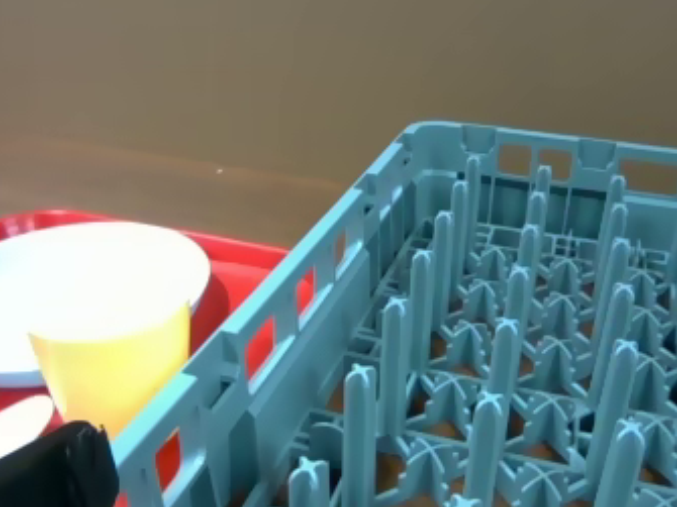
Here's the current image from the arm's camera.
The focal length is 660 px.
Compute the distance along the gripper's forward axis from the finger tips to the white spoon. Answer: 0.177 meters from the fingertips.
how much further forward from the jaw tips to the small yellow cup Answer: Approx. 0.158 meters.
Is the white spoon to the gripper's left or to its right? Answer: It's left for the white spoon.
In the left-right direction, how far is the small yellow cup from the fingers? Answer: Approximately 0.129 meters to the left.
